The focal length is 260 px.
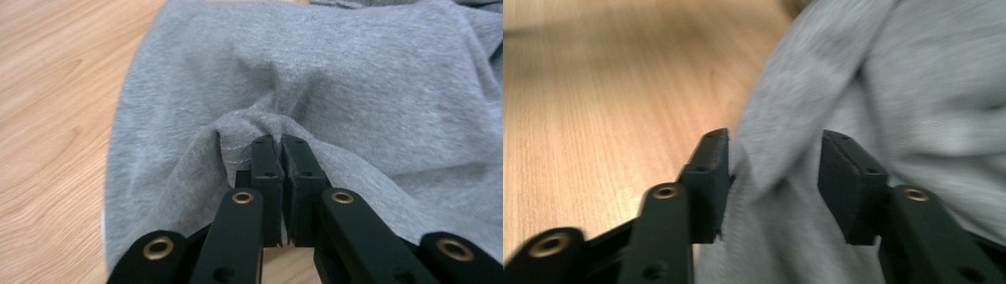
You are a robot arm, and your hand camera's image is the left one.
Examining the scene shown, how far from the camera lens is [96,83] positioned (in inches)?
7.80

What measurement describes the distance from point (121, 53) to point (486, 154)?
9.56 inches

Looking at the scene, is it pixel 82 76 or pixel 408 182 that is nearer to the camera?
pixel 408 182

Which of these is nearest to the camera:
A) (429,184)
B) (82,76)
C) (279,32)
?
(429,184)

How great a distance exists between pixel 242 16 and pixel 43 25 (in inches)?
7.62

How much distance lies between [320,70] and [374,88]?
2.9 cm

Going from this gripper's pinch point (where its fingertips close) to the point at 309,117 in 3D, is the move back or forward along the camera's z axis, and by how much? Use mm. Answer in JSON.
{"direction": "forward", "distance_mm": 32}

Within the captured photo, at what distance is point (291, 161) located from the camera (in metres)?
0.089

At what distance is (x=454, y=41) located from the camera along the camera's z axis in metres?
0.136

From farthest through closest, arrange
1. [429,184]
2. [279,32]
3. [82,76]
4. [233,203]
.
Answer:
[82,76]
[279,32]
[429,184]
[233,203]

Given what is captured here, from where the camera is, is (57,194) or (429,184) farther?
(57,194)

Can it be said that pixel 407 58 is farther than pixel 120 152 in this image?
No

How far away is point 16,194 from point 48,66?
0.350 feet

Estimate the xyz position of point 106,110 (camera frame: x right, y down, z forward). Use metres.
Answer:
(-0.106, -0.023, 0.187)

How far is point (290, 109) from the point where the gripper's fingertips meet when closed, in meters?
0.039

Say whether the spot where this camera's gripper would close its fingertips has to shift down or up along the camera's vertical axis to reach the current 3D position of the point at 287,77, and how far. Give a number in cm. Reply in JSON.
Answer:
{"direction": "up", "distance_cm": 4.1}

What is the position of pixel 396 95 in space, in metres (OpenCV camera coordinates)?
(0.074, -0.023, 0.129)

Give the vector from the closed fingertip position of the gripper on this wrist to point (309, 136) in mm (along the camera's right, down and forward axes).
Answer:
(19, -9, 17)

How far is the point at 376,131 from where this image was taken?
5.12 inches

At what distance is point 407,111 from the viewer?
12.7 centimetres

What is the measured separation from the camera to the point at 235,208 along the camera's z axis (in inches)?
2.66

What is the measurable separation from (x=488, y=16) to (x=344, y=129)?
0.387 feet

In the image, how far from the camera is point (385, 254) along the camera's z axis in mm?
51

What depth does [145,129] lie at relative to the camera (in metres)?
0.166

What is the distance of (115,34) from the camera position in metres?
0.216

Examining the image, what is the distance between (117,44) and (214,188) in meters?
0.166

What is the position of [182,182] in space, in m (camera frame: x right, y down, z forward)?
(-0.029, 0.018, 0.113)
